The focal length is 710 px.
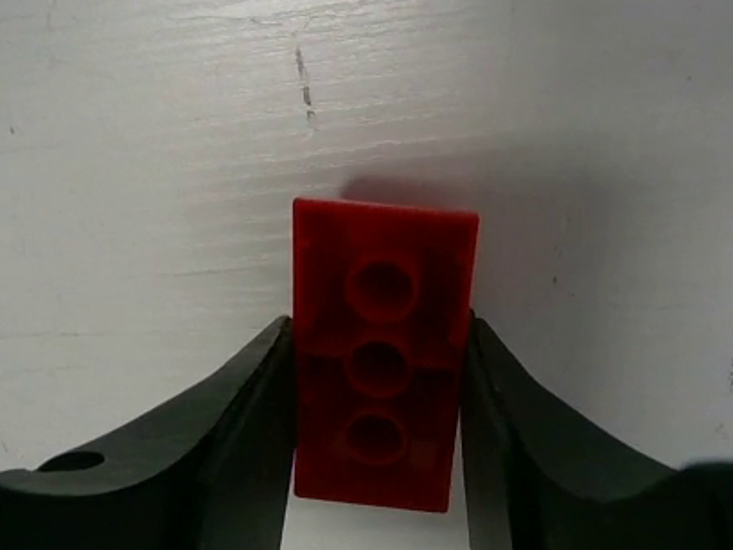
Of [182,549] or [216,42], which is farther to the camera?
[216,42]

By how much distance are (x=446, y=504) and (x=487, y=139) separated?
72 mm

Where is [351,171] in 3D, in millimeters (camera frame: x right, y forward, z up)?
(-3, 140, 21)

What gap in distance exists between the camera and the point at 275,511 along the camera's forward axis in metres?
0.12

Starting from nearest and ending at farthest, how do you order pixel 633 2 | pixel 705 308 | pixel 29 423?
pixel 633 2 < pixel 705 308 < pixel 29 423

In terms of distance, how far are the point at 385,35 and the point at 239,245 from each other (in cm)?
5.3

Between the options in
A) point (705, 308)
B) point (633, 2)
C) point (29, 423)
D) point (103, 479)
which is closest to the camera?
point (103, 479)

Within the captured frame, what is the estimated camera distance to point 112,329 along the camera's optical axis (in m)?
0.16

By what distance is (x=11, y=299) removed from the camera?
0.542 feet

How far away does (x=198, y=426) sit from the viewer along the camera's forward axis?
3.49 inches

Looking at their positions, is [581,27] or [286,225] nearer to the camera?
[581,27]

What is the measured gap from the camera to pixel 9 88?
144 mm

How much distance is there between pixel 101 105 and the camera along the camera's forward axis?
0.14m

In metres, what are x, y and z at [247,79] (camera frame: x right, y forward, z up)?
(-0.023, 0.136, 0.037)

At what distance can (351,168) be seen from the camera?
0.457ft

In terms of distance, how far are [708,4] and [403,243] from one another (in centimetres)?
6.7

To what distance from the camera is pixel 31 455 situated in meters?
0.18

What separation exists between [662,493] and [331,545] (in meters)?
0.15

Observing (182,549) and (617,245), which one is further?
(617,245)

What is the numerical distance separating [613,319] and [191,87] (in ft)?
0.32

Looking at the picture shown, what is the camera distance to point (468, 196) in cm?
13.8

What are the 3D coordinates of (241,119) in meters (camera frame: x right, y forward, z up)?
(-0.024, 0.139, 0.031)

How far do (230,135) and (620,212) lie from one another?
0.08 metres
